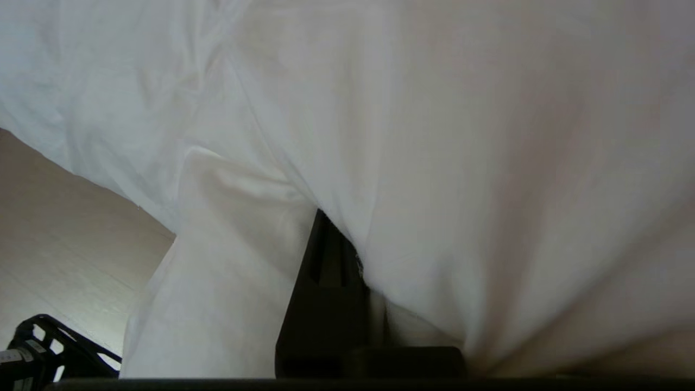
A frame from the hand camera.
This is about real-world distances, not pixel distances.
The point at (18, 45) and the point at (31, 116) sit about 11 cm from each other.
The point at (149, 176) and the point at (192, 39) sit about 20 cm from each other.
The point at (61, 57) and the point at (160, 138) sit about 27 cm from each other.
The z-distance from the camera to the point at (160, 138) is 47 cm.
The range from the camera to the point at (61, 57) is 56 cm.
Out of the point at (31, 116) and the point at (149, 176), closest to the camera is the point at (149, 176).
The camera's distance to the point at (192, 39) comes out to 46 cm.
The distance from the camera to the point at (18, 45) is 57 cm.
